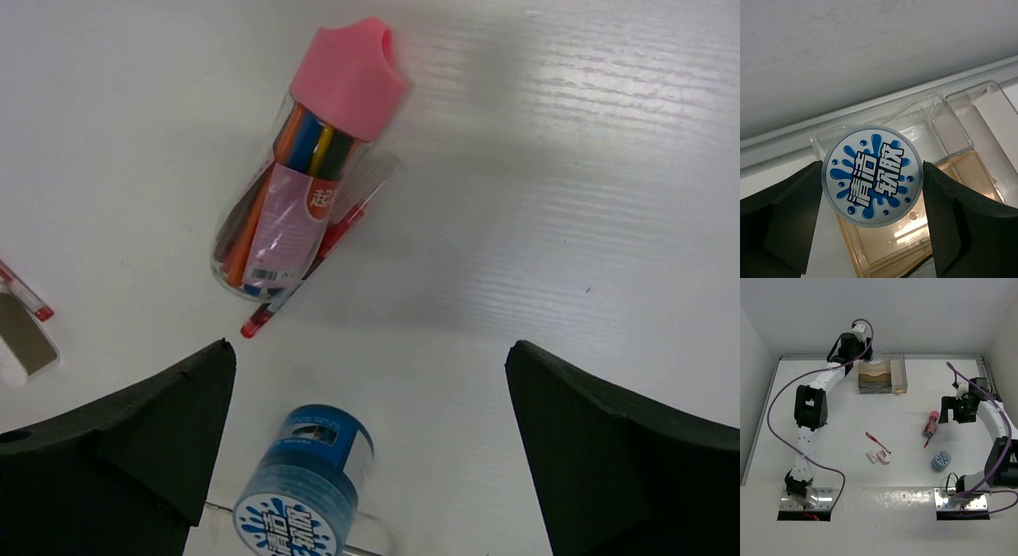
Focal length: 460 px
[request] How far is the pink-capped pen tube located at (307, 174) beyond where the jaws currently end, along the gripper axis, in centimeters?
[reply] 7.9cm
[request] How far is the pink-capped pen tube located at (307, 174) displaced sideways from the gripper fingers, in centimeters?
[reply] Left 2.6cm
